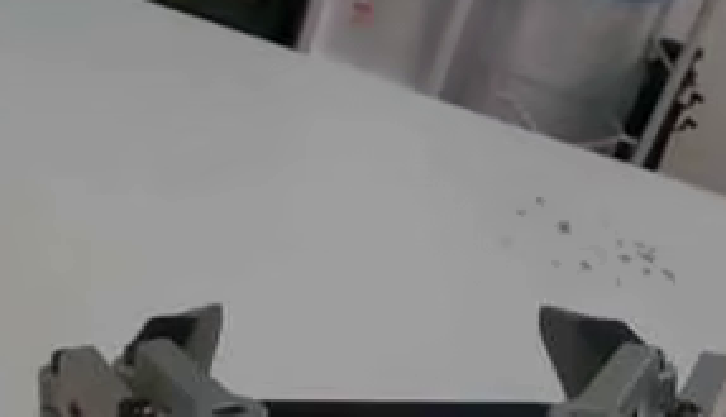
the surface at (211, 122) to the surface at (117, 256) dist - 15.8 cm
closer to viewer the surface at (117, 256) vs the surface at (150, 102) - the surface at (117, 256)
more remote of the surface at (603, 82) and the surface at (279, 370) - the surface at (603, 82)
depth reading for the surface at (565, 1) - 187.3 cm
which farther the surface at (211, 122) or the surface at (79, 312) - the surface at (211, 122)
